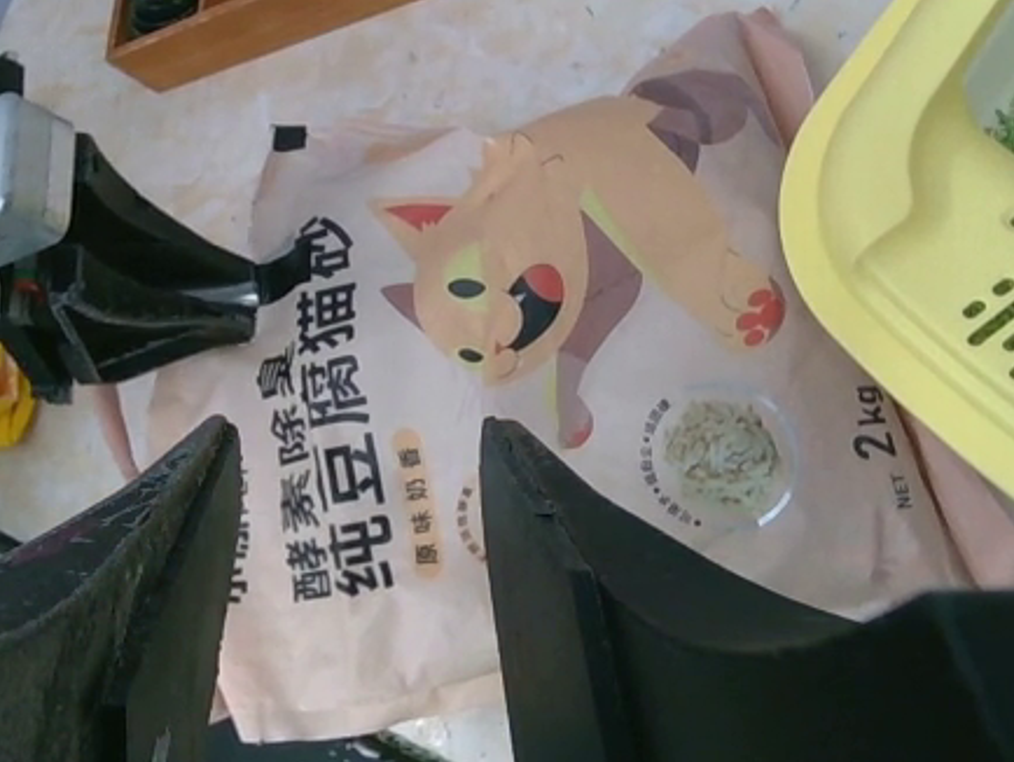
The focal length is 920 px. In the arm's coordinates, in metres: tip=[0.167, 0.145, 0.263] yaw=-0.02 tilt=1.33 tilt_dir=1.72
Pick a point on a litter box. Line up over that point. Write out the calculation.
Litter box: at (977, 288)
Going straight down, the gripper lands at: (745, 582)
Gap right in the image ≈ 0.094 m
Gap up in the image ≈ 0.063 m
Image right, in the arm's axes = (cos(yaw), sin(yaw)) = (cos(-0.02), sin(-0.02)) = (1.000, -0.020)
Image up, in the arm's axes = (-sin(yaw), cos(yaw)) = (0.020, 1.000)
Move = gap right * image right + gap up * image up = 0.094 * (1.000, -0.020) + 0.063 * (0.020, 1.000) = (0.095, 0.061) m
Goal = tip + move = (0.167, 0.145) + (0.095, 0.061) = (0.262, 0.206) m
Length of the move = sqrt(0.095^2 + 0.061^2) = 0.113 m
Lined up to begin with (within 0.02 m)? 0.113 >= 0.02, so no
